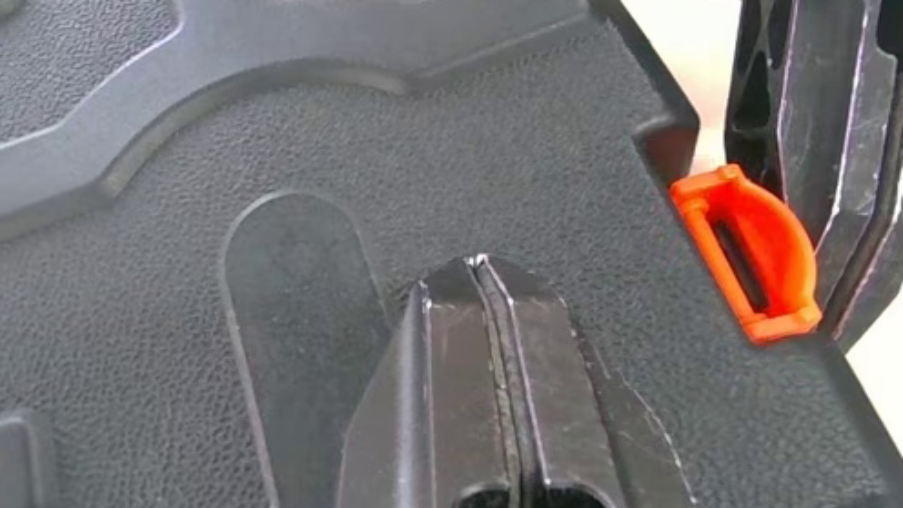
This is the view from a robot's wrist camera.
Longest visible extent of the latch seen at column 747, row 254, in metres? around 0.028 m
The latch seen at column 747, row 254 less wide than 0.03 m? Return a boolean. true
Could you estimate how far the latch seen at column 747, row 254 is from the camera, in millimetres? around 107 mm
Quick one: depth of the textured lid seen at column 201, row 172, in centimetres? around 11.6 cm
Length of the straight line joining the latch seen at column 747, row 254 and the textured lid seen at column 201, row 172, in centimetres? around 8.6 cm
